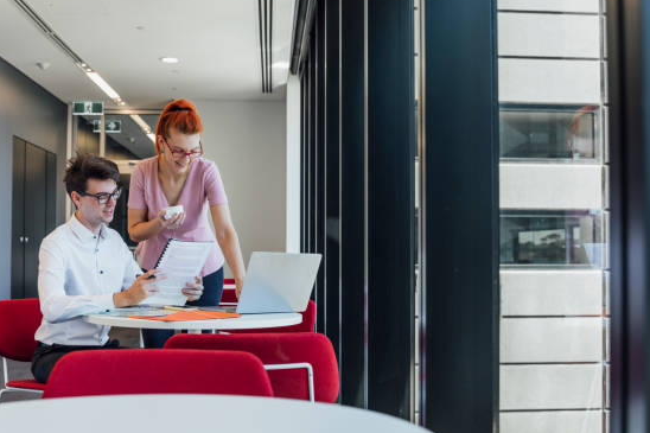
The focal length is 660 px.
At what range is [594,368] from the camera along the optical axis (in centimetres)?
98

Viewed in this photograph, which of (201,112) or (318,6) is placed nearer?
(318,6)

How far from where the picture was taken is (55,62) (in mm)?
7587

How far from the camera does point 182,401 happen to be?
76 centimetres

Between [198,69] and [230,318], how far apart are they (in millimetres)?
6283

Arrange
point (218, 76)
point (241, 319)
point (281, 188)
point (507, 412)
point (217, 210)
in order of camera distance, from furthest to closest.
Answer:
point (281, 188), point (218, 76), point (217, 210), point (241, 319), point (507, 412)

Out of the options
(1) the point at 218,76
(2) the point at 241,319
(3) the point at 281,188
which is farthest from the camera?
(3) the point at 281,188

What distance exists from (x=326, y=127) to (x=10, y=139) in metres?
4.83

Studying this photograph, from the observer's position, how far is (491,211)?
156cm

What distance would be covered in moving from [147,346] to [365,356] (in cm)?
93

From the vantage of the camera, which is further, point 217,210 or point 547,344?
point 217,210

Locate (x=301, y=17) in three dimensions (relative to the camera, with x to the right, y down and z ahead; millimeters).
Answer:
(-217, -1872, 6263)

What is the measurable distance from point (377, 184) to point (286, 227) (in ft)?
20.9

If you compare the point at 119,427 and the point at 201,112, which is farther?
the point at 201,112

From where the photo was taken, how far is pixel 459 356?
1622 mm

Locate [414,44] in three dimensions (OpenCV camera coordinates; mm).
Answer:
(314, -603, 2337)

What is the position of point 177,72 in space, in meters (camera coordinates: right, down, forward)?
(-1.80, -1.75, 8.11)

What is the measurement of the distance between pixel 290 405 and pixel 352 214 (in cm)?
258

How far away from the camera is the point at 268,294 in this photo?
2.41 metres

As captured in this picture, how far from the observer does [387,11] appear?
8.53ft

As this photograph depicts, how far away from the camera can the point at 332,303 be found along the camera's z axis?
429cm

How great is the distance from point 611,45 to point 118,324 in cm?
172

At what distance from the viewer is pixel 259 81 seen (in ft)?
28.2
